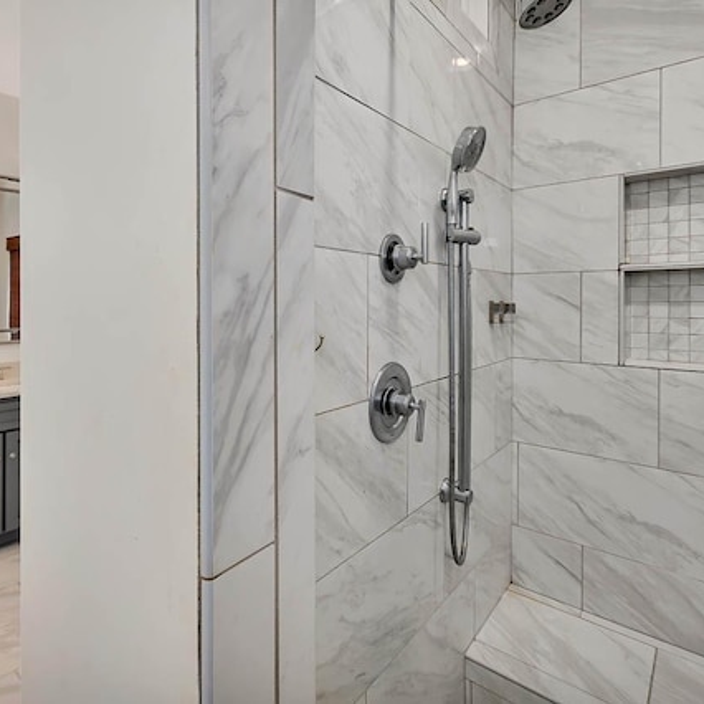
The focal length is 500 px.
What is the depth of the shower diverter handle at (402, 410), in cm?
109.5
